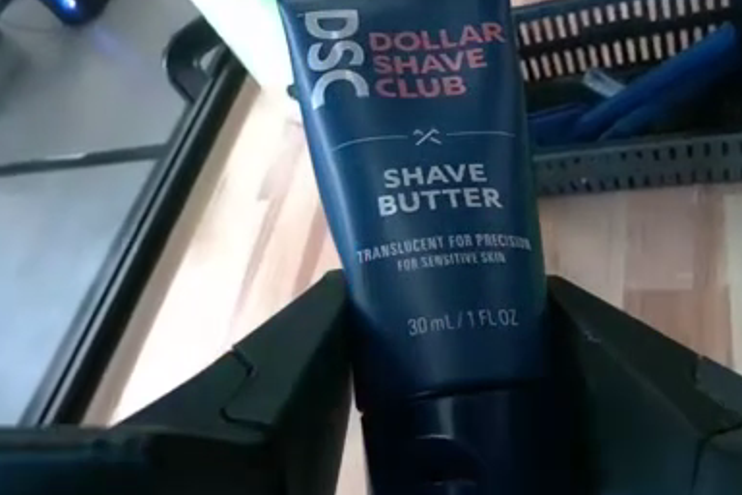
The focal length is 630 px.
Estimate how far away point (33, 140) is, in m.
2.716
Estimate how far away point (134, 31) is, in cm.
295.2
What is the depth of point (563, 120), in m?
0.330
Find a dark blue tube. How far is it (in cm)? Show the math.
Location: (399, 28)
Opposite edges: (344, 266), (537, 239)
Span in the image = sqrt((537 - 344)^2 + (266 - 239)^2) = 195 px
Physical span ≈ 2.9 cm
Depth = focal length * physical span / span in the image = 630 * 2.9 / 195 = 9.4 cm
